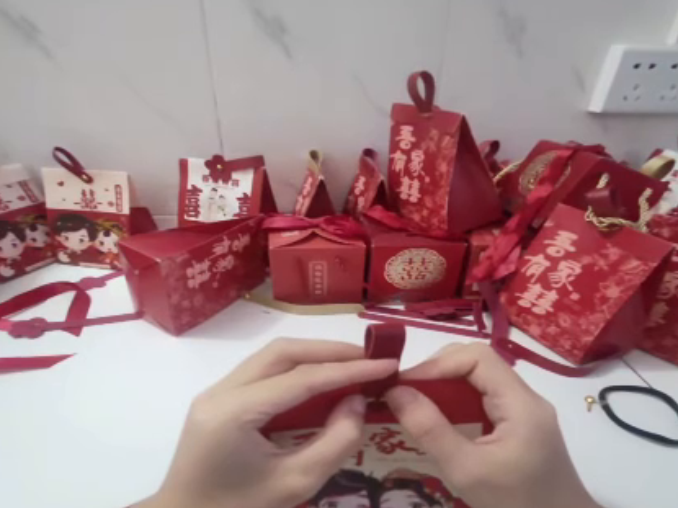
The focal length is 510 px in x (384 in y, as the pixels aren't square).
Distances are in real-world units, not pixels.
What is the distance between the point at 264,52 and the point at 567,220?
0.372m

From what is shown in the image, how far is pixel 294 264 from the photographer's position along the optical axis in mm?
486

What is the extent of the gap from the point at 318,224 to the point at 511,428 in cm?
33.7

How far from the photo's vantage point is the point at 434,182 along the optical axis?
1.613ft

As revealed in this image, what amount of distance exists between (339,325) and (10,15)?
0.506m

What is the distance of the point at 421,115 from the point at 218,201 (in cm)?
24.4

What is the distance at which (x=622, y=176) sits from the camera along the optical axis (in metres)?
0.458

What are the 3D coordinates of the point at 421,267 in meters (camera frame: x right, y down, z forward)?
(0.078, 0.018, 0.498)

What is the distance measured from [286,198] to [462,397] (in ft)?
1.502

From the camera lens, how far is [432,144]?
0.480 metres

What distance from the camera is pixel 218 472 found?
0.186 m

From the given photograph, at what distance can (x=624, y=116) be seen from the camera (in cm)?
62.4

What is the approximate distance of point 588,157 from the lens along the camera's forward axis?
17.93 inches

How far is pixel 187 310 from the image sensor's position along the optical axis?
0.460 meters

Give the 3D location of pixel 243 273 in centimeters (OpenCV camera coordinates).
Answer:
(-10.0, 2.8, 52.6)

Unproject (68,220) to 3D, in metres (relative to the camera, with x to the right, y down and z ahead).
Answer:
(-0.308, -0.049, 0.578)

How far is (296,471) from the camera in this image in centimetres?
19.1
